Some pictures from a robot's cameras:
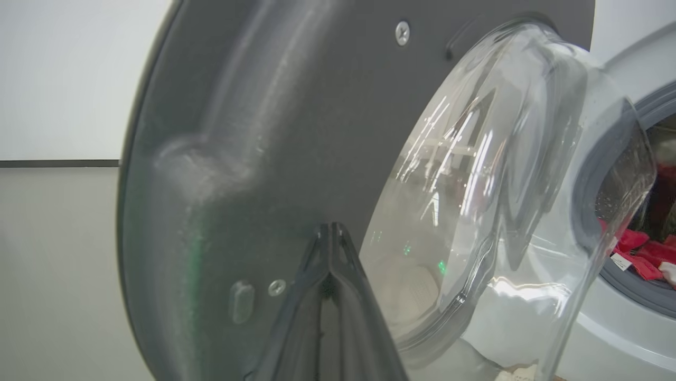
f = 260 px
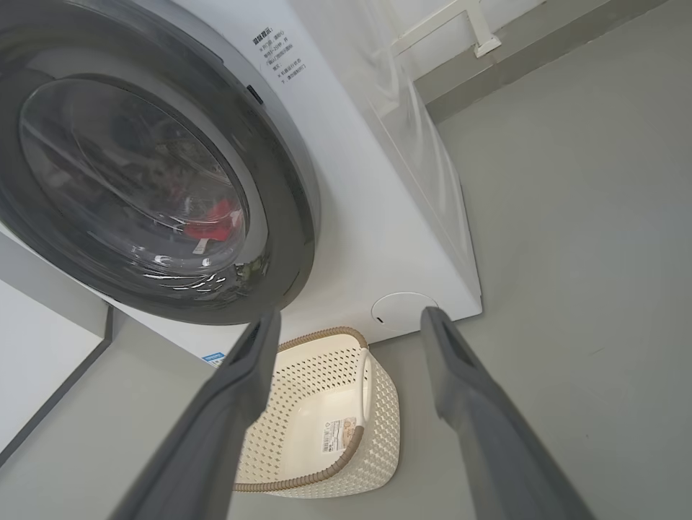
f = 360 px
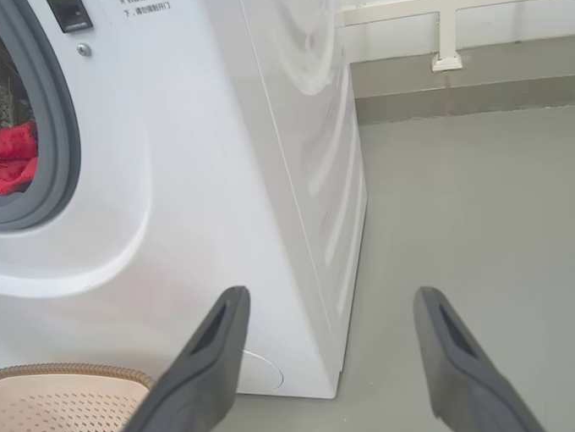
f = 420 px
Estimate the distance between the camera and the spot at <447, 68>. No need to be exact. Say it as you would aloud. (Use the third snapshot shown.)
ninety-three centimetres
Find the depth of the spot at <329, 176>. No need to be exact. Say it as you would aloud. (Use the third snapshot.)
forty-seven centimetres
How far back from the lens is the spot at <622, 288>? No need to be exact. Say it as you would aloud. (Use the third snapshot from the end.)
thirty-four centimetres
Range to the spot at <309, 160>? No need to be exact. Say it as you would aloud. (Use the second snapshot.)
thirty-eight centimetres
